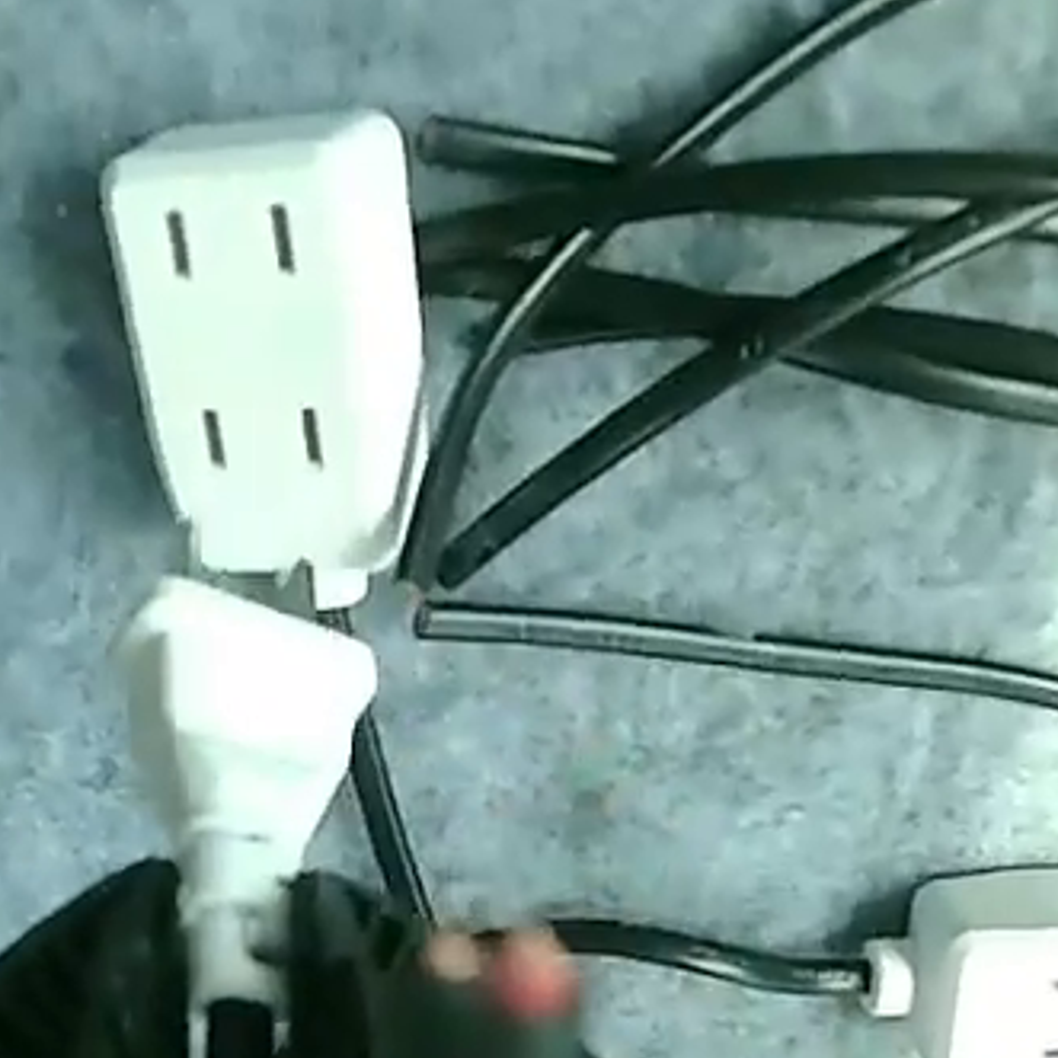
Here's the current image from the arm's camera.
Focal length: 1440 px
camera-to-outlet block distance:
0.155 m
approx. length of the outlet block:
0.050 m
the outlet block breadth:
0.032 m
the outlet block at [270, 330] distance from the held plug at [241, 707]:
0.044 m
